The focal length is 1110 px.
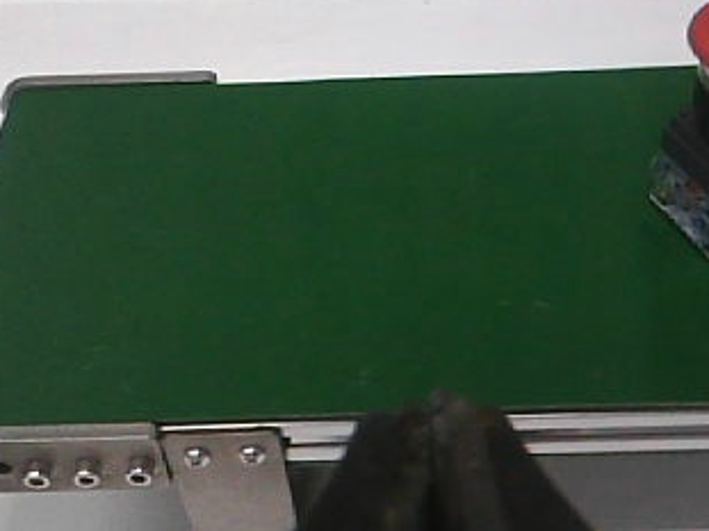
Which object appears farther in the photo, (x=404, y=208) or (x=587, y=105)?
(x=587, y=105)

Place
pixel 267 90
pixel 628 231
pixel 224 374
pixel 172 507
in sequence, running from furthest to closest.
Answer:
1. pixel 267 90
2. pixel 172 507
3. pixel 628 231
4. pixel 224 374

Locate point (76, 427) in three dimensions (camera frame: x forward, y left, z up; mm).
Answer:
(318, 77, -45)

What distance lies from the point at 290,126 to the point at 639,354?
151 mm

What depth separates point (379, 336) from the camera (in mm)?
333

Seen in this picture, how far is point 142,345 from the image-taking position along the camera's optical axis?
1.104ft

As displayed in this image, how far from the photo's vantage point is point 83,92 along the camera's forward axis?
41.6 centimetres

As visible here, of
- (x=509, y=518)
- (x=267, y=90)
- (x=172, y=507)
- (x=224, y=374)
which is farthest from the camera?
(x=267, y=90)

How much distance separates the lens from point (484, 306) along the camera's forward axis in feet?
1.104

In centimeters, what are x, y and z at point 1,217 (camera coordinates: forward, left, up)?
(37.7, 11.6, 1.6)

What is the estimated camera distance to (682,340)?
32.1cm

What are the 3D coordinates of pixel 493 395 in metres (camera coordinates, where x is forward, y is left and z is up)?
(0.315, -0.039, -0.037)

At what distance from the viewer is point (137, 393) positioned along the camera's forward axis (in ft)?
1.067

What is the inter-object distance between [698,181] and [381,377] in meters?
0.110

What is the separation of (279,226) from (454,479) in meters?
0.268

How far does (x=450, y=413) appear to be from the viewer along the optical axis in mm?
117

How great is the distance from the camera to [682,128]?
32.4 cm

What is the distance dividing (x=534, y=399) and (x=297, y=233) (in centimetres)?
9.8

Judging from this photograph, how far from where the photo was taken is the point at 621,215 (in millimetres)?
356

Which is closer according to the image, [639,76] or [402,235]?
[402,235]

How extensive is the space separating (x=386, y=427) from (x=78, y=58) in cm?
46.3

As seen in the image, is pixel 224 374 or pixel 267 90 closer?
pixel 224 374
